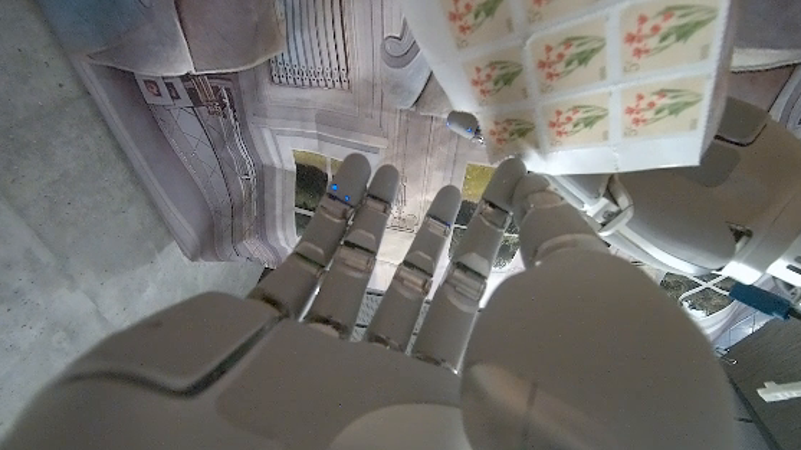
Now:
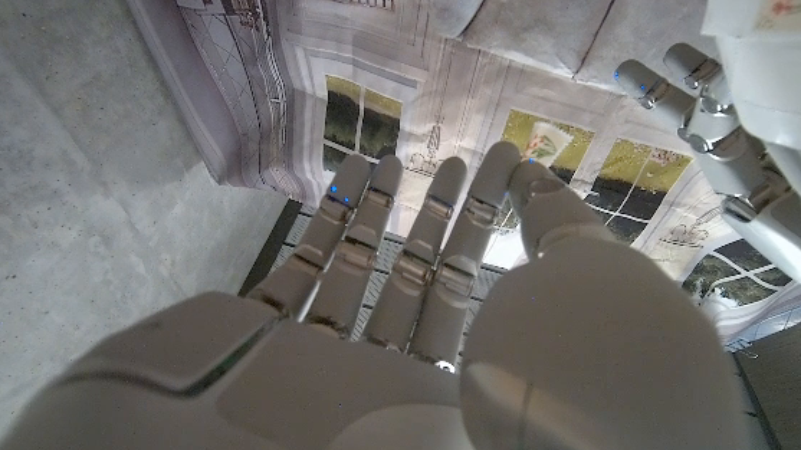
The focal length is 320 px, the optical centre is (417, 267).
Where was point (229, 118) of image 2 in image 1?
[200, 198]
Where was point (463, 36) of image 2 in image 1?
[416, 106]
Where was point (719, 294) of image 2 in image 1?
[687, 306]
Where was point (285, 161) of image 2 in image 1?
[258, 232]
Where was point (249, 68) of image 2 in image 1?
[218, 151]
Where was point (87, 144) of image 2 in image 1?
[52, 240]
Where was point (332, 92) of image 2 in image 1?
[300, 164]
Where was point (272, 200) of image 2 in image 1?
[248, 270]
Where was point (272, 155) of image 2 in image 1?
[245, 228]
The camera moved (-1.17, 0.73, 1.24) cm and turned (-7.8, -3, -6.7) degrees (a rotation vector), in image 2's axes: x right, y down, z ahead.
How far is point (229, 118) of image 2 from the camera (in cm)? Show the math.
Same point in image 1: (200, 198)
Lens distortion: small, but non-square pixels can throw off triangulation
Depth by eye ≈ 76.2 cm
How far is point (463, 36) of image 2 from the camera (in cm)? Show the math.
Same point in image 1: (416, 106)
Lens distortion: small, but non-square pixels can throw off triangulation
Depth by eye ≈ 51.2 cm
